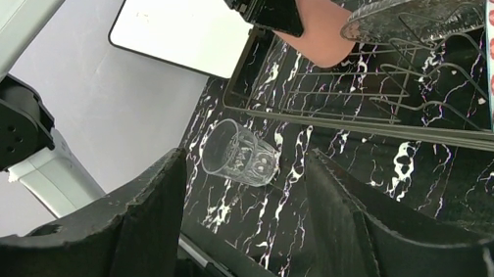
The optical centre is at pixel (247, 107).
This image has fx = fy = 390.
Query: Along the camera axes (x right, y down, z forward), how far is the cup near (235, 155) from the camera in each direction? Give signed values in cm.
Result: (-1.6, 6.7, 54.9)
